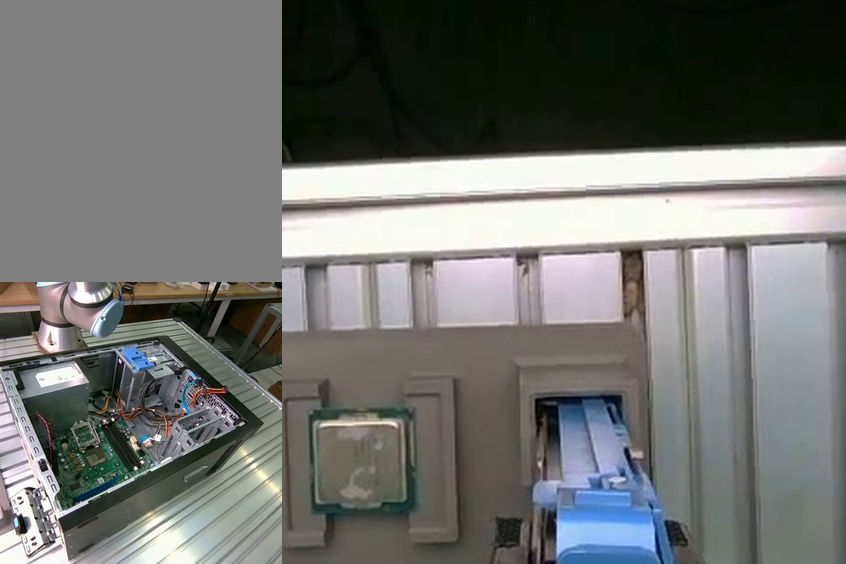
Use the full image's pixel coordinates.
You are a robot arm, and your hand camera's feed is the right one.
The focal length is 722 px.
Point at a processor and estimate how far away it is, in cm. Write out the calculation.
Pixel: (361, 463)
Edge pixels: (310, 462), (413, 459)
Apparent size = sqrt((413 - 310)^2 + (462 - 459)^2) = 103 px
Physical size: about 3.6 cm
Distance from the camera = focal length * physical size / apparent size = 722 * 3.6 / 103 = 25.2 cm
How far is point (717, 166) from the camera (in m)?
0.274
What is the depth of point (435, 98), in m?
1.091
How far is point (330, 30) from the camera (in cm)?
108.7
